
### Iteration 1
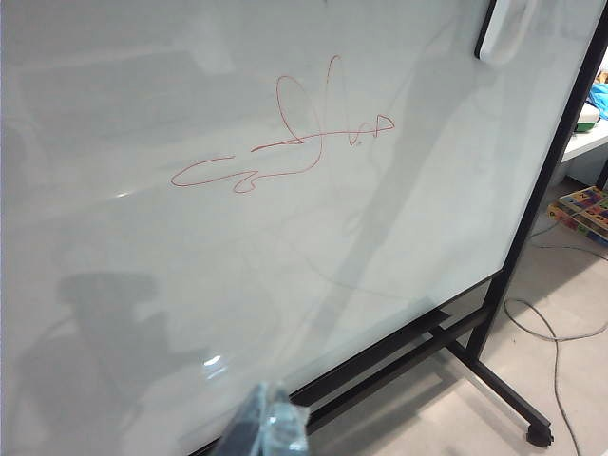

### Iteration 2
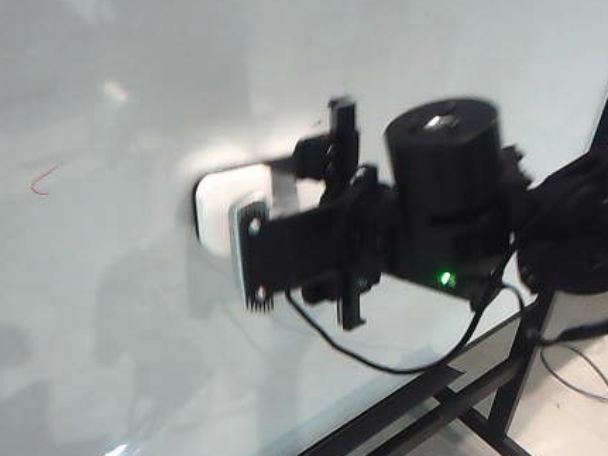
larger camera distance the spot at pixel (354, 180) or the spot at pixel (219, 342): The spot at pixel (219, 342).
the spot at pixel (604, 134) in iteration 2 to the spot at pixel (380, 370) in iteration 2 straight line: 0.452 m.
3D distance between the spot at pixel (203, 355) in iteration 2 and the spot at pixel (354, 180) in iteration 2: 0.259 m.
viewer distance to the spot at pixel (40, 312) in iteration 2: 0.464 m.
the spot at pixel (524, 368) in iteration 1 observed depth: 0.854 m.
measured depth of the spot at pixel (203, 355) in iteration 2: 0.599 m.
